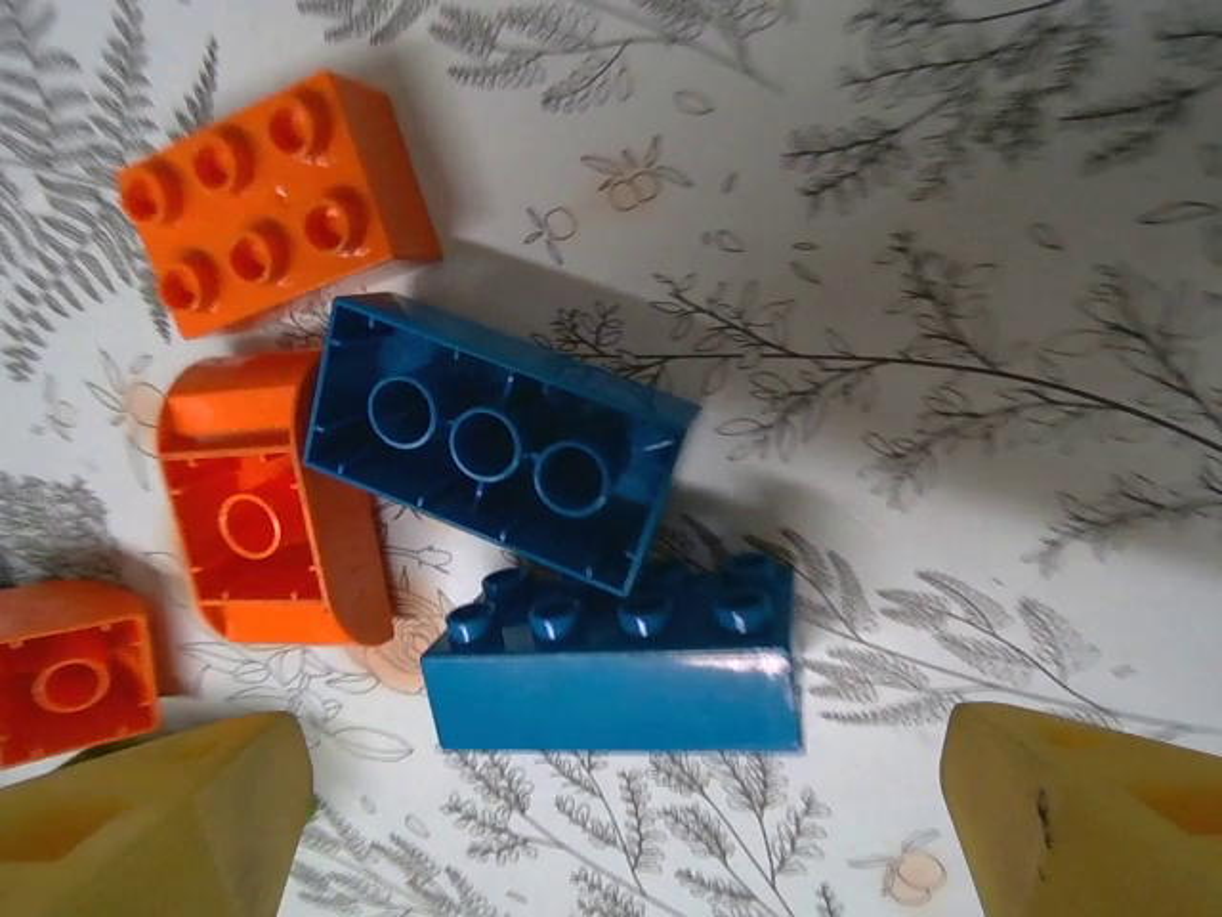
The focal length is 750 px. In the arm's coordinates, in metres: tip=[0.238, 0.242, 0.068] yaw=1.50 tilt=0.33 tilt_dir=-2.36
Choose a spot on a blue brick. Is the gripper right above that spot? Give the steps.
Blue brick: at (548, 663)
Where the gripper would land: (663, 651)
Error right in the picture ≈ -0.020 m
Error up in the picture ≈ -0.004 m
Picture right, in the arm's axes = (cos(yaw), sin(yaw)) = (cos(1.50), sin(1.50)) = (0.071, 0.997)
Picture up, in the arm's axes = (-sin(yaw), cos(yaw)) = (-0.997, 0.071)
Move = error right × picture right + error up × picture up = -0.020 × (0.071, 0.997) + (-0.004) × (-0.997, 0.071) = (0.003, -0.020) m
Goal = tip + move = (0.238, 0.242) + (0.003, -0.020) = (0.241, 0.222) m
Length of the move = √(0.003² + (-0.020)²) = 0.02022 m
Lined up (within 0.02 m)? 0.02022 ≥ 0.02, so no
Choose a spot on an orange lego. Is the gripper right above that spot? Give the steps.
Orange lego: at (291, 195)
Where the gripper would land: (663, 651)
Error right in the picture ≈ -0.066 m
Error up in the picture ≈ 0.071 m
Picture right, in the arm's axes = (cos(yaw), sin(yaw)) = (cos(1.50), sin(1.50)) = (0.071, 0.997)
Picture up, in the arm's axes = (-sin(yaw), cos(yaw)) = (-0.997, 0.071)
Move = error right × picture right + error up × picture up = -0.066 × (0.071, 0.997) + 0.071 × (-0.997, 0.071) = (-0.075, -0.061) m
Goal = tip + move = (0.238, 0.242) + (-0.075, -0.061) = (0.163, 0.181) m
Length of the move = √((-0.075)² + (-0.061)²) = 0.097 m
Lined up (within 0.02 m)? 0.097 ≥ 0.02, so no
